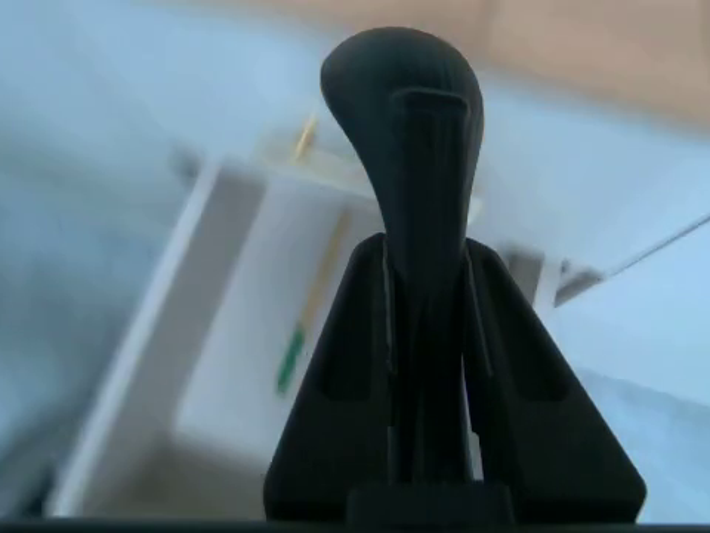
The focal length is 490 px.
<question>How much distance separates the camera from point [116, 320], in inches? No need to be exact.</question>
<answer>Looks like 36 in.</answer>
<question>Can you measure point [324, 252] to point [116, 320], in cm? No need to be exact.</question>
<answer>It's about 57 cm.</answer>
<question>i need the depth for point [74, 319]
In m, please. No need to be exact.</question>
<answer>I'd estimate 0.94 m.</answer>
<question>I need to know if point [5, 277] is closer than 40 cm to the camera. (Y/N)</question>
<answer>N</answer>
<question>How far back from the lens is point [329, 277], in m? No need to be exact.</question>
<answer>Maybe 0.55 m.</answer>
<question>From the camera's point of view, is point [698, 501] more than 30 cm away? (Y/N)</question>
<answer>Y</answer>
